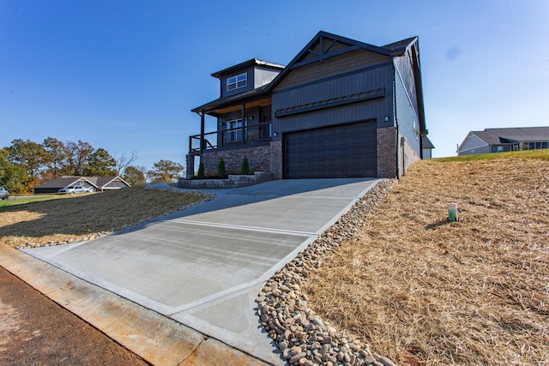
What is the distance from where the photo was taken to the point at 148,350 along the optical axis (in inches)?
92.9

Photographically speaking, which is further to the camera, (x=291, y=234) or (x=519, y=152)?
(x=519, y=152)

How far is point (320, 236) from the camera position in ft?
15.3

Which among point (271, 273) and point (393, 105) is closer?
point (271, 273)

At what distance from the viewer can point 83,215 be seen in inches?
377

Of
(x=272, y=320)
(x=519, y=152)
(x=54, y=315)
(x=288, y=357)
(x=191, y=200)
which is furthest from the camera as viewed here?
(x=519, y=152)

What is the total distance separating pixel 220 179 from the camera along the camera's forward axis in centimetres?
1349

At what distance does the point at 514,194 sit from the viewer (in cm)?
614

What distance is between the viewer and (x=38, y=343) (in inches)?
99.4

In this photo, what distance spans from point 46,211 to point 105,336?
490 inches

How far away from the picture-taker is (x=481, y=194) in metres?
6.45

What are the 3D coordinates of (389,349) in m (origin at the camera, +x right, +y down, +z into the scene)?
(0.92, 1.34, 2.11)

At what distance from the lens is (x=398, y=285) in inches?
119

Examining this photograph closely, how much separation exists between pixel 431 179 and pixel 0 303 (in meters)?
10.6

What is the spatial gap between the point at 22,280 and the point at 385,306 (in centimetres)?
545

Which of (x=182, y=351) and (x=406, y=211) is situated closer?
(x=182, y=351)

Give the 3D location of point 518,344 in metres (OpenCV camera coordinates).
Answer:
(1.93, 1.28, 2.08)

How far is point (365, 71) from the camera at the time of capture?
11.2m

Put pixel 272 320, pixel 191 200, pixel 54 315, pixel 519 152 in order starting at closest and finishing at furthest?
1. pixel 272 320
2. pixel 54 315
3. pixel 191 200
4. pixel 519 152

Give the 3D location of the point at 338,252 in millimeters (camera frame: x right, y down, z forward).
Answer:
(995, 1081, 4090)

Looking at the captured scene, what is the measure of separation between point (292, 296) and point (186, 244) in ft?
9.43

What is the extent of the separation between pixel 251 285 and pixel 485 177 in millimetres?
8473

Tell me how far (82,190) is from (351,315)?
5279 cm
